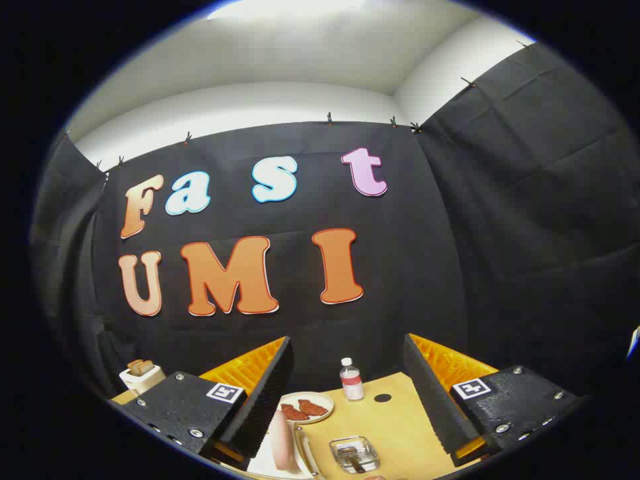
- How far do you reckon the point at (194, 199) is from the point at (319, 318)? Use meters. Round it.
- ~0.72 m.
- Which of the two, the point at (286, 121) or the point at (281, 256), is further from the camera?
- The point at (286, 121).
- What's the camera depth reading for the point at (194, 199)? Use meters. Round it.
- ~0.78 m.
